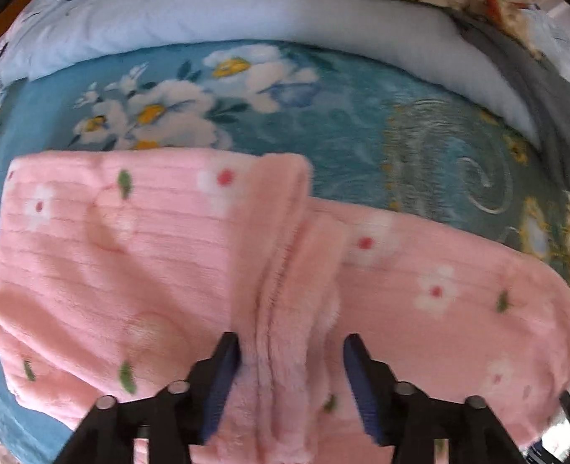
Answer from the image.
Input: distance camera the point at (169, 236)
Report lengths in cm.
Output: 12.5
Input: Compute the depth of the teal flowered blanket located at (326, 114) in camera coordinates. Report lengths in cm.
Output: 18.2
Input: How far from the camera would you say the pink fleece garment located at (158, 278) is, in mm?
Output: 121
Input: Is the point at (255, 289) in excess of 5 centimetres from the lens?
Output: yes
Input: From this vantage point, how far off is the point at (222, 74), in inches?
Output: 6.7
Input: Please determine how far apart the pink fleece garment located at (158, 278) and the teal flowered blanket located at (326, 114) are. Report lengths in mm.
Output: 160
